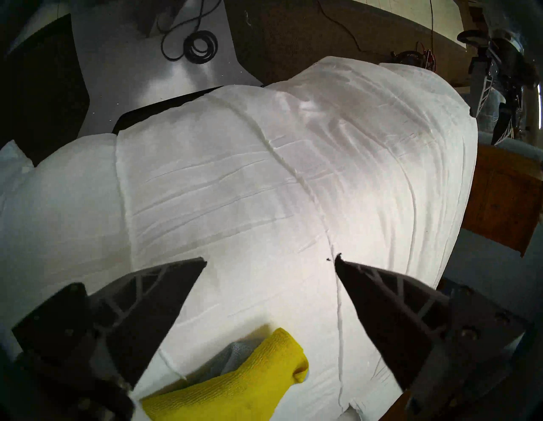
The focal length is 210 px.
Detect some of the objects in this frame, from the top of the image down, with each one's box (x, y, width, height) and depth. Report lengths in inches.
1. coiled black cable: [157, 0, 65, 64]; 25.6 in
2. white sheet: [0, 58, 477, 362]; 12.5 in
3. yellow cloth: [142, 328, 167, 93]; 6.9 in
4. gray cloth: [194, 341, 65, 43]; 7.7 in

